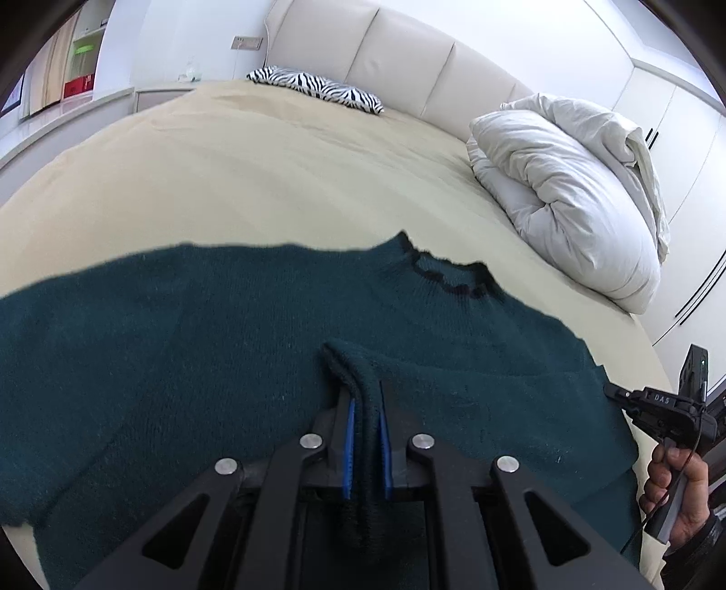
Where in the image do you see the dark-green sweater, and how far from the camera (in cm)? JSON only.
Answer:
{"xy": [226, 344], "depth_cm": 11.8}

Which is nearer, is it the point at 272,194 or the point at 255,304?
the point at 255,304

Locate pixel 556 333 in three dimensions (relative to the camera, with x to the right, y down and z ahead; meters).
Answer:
(0.217, 0.021, 0.257)

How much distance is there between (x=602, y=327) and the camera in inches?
15.12

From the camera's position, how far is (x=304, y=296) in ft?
0.517

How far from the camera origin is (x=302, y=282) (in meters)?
0.163

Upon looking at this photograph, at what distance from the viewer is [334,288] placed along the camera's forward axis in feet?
0.565

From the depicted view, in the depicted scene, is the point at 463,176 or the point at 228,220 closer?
the point at 228,220

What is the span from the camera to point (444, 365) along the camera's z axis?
6.67 inches

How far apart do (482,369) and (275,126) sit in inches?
18.71

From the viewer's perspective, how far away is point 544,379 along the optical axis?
196 mm

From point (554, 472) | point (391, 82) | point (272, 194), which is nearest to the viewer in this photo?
point (554, 472)

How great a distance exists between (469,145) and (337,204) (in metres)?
0.837

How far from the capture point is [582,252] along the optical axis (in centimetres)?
38.3

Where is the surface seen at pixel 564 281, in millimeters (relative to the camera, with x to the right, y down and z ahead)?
(381, -63, 424)

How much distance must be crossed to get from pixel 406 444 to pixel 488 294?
0.206 meters

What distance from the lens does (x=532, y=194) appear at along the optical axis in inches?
20.04

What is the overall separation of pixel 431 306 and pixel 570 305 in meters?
0.325
